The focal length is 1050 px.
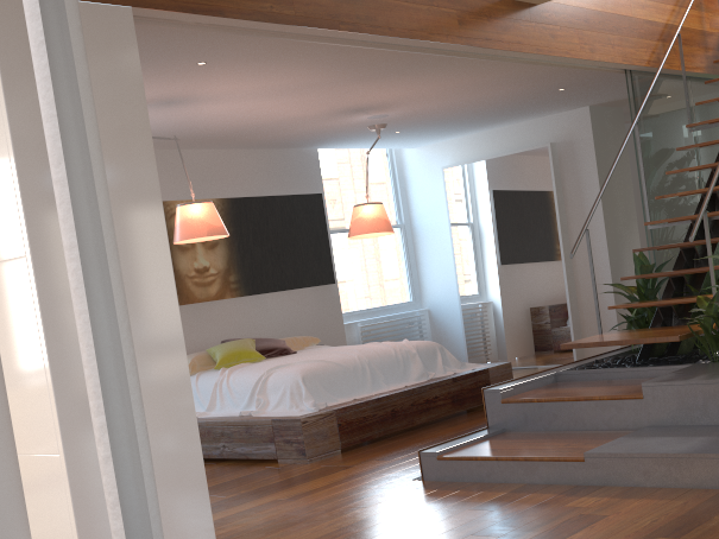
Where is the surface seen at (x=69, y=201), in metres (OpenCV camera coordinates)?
(-0.58, -0.13, 2.18)

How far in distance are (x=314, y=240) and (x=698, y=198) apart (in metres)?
3.56

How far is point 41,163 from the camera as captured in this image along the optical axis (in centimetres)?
398

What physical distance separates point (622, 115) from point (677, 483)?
6.20 metres

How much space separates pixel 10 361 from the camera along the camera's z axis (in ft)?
13.4

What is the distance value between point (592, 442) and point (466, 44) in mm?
2322

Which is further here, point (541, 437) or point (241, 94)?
point (241, 94)

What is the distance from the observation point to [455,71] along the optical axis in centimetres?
705

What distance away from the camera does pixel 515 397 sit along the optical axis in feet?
18.8

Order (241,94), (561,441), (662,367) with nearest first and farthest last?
(561,441)
(662,367)
(241,94)

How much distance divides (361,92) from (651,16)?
2.15m

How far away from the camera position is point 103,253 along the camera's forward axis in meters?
2.28

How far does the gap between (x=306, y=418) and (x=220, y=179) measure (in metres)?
3.30

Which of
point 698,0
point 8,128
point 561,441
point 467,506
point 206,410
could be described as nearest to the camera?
point 8,128

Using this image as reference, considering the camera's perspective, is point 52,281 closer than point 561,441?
Yes

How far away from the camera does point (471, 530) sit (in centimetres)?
421

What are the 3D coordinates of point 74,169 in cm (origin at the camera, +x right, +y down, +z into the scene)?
(-59, -21, 228)

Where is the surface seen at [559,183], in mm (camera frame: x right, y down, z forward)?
(1864, -804, 9792)

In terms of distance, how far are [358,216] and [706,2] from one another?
3.19 meters

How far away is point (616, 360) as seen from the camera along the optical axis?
6366mm

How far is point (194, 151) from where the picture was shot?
902 centimetres

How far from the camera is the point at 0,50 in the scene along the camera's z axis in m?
3.93

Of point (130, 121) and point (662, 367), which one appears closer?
point (130, 121)
